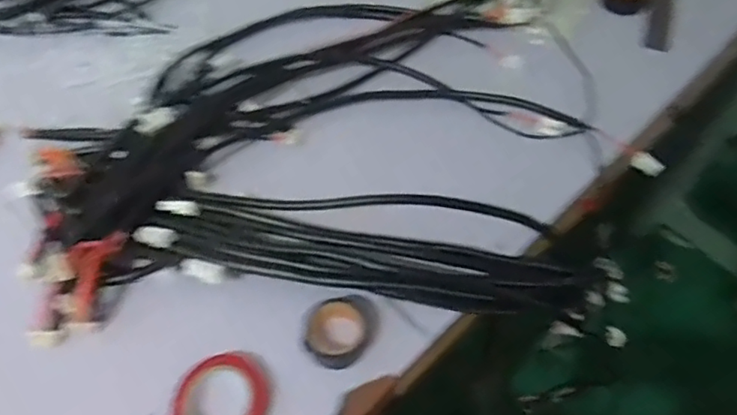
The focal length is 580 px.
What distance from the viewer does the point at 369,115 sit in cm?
52.2

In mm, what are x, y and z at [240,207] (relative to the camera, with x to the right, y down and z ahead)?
(-102, -1, 464)

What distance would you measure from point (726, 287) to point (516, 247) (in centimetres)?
103.4

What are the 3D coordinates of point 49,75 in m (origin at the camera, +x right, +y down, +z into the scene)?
(-0.330, -0.137, 0.592)

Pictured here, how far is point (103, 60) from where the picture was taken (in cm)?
59.6

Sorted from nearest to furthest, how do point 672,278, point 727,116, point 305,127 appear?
point 305,127
point 727,116
point 672,278

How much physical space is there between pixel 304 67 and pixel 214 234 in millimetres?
208

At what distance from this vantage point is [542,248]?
18.25 inches

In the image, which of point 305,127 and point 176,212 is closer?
point 176,212

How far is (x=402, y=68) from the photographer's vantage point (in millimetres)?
561

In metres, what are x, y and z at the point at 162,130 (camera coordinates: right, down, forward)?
(-0.176, -0.066, 0.494)

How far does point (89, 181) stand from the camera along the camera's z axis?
468 mm

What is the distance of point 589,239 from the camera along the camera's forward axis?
1.289 meters

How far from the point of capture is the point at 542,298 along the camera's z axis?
0.431 meters

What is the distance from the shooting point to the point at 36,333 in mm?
411

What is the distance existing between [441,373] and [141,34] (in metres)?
0.807

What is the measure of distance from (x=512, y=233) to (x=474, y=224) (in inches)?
1.20

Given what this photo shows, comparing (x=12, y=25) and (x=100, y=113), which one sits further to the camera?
(x=12, y=25)

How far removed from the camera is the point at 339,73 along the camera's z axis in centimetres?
56.7

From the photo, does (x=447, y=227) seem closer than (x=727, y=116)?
Yes

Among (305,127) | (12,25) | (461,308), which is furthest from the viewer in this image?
(12,25)

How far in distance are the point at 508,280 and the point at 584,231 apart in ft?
3.064

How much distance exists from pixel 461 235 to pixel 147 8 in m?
0.458
